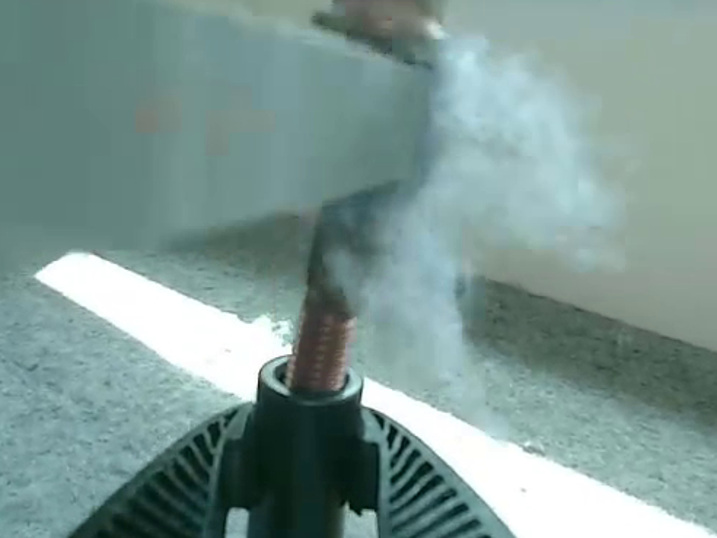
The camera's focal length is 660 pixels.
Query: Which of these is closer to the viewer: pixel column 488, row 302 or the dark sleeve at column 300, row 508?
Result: The dark sleeve at column 300, row 508 is closest.
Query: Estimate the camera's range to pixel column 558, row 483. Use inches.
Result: Its depth is about 12.6 in.
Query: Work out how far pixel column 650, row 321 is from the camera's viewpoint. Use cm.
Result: Looks like 46.5 cm.
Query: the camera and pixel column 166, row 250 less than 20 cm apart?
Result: no
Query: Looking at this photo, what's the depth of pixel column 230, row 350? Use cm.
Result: Approximately 39.9 cm.
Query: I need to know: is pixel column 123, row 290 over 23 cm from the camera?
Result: yes
